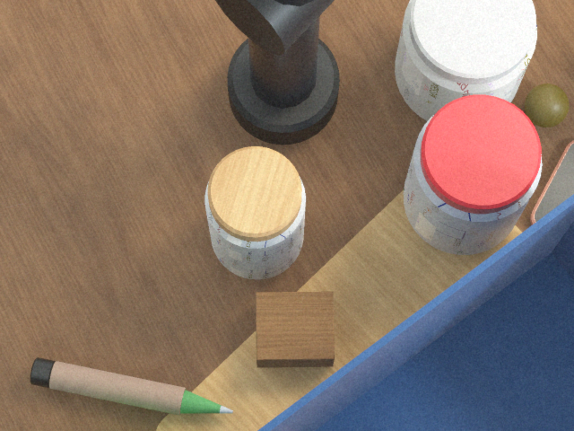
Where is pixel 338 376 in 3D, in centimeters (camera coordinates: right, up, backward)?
(2.9, -8.9, -86.8)

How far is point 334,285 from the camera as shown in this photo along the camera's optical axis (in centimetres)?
105.3

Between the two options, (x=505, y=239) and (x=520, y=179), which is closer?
(x=520, y=179)

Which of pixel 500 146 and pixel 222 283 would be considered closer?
pixel 500 146

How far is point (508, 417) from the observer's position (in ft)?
3.377

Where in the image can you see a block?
[294,329]

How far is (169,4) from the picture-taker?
1.107 metres

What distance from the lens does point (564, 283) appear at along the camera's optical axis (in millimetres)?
1053

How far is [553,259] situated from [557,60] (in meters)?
0.144

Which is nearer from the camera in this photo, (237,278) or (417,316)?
(417,316)

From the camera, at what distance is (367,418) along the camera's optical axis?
1029 millimetres

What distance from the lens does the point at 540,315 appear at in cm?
104.7

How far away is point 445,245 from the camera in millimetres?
1038

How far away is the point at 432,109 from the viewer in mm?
1053

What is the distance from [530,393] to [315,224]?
7.19 inches

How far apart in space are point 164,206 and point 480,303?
223mm

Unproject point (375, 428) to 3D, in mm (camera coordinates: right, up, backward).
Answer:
(58, -140, -1027)

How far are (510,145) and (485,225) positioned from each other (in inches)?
2.14

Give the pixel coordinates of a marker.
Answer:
[120,389]
